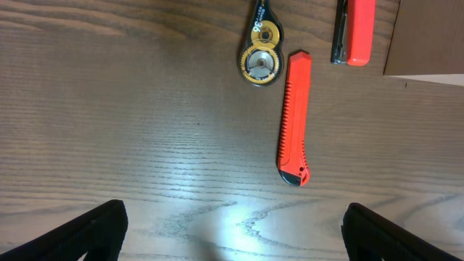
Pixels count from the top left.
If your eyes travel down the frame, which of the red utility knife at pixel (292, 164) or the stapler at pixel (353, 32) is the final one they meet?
the red utility knife

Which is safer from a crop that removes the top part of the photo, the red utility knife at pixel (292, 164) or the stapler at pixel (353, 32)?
the red utility knife

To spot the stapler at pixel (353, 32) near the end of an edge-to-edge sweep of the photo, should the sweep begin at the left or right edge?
left

